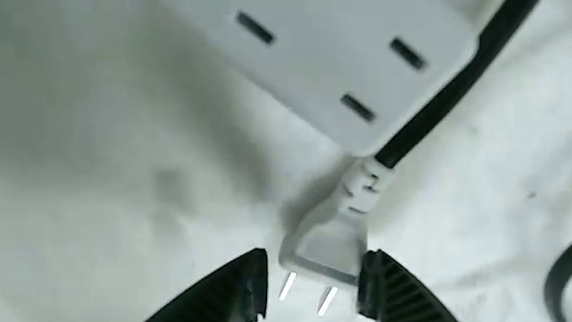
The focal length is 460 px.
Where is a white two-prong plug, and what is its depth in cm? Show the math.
Location: (325, 249)
Opposite edges: (300, 222), (367, 243)
Size in the image = √((367 - 300)² + (243 - 222)²) = 70 px
True size ≈ 1.9 cm
Distance = focal length · true size / size in the image = 460 · 1.9 / 70 = 12.5 cm
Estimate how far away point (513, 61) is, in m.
0.092
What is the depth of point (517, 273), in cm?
13.0
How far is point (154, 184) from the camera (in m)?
0.125
